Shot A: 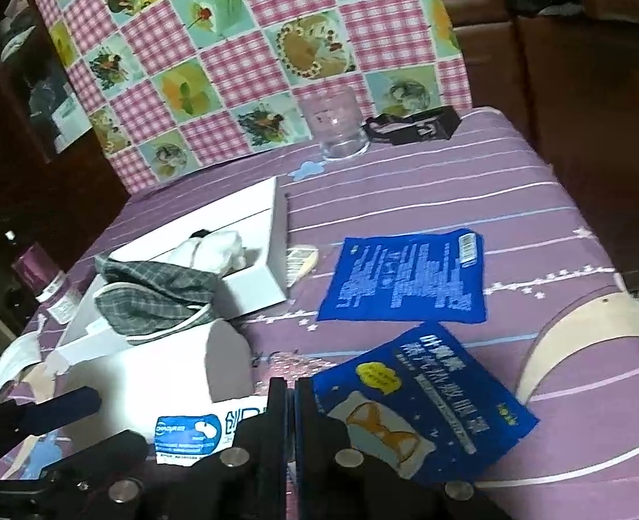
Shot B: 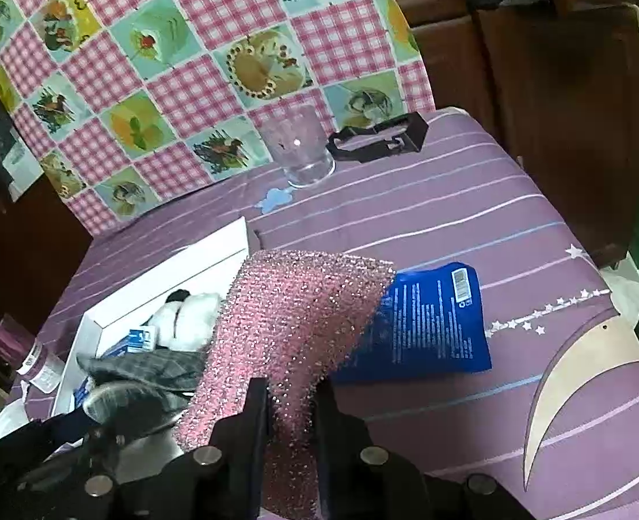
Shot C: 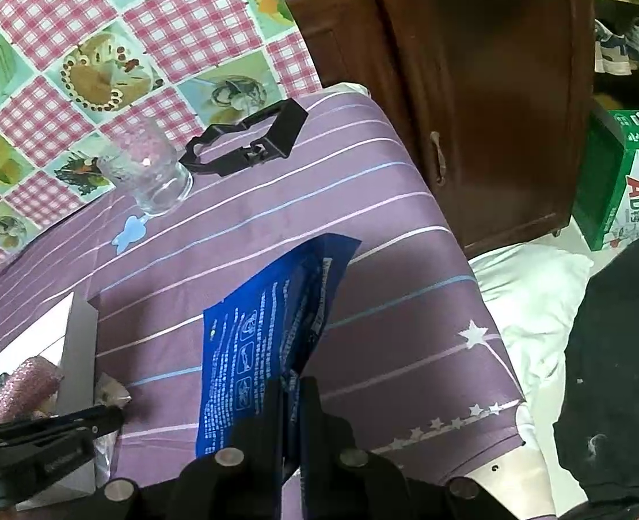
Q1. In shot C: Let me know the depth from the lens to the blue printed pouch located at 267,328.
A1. The blue printed pouch located at 267,328 sits 12.2 centimeters from the camera.

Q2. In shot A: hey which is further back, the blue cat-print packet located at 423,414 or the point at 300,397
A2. When the blue cat-print packet located at 423,414 and the point at 300,397 are compared by camera distance, the farther is the blue cat-print packet located at 423,414.

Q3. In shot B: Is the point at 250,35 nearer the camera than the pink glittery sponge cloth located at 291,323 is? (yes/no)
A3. No

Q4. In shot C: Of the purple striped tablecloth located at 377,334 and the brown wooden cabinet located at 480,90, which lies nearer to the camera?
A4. Between the purple striped tablecloth located at 377,334 and the brown wooden cabinet located at 480,90, the one closer to the camera is the purple striped tablecloth.

